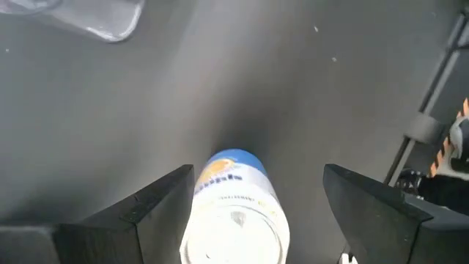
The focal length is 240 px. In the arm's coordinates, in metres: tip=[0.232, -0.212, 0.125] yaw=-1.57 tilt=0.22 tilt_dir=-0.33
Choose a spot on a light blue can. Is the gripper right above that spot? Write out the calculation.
Light blue can: pixel (234, 209)
Going straight down, the gripper lands at: (237, 134)
Offset right in the image ≈ -0.010 m
Offset up in the image ≈ -0.021 m
Image right, in the arm's axes = (cos(yaw), sin(yaw)) = (cos(-1.57), sin(-1.57)) = (0.001, -1.000)
Image up, in the arm's axes = (-sin(yaw), cos(yaw)) = (1.000, 0.001)
Move = offset right × image right + offset up × image up = -0.010 × (0.001, -1.000) + (-0.021) × (1.000, 0.001) = (-0.021, 0.010) m
Target = tip + move = (0.232, -0.212) + (-0.021, 0.010) = (0.211, -0.202) m
Length of the move = √((-0.021)² + 0.010²) = 0.023 m
Lined up (within 0.02 m)? 0.023 ≥ 0.02, so no
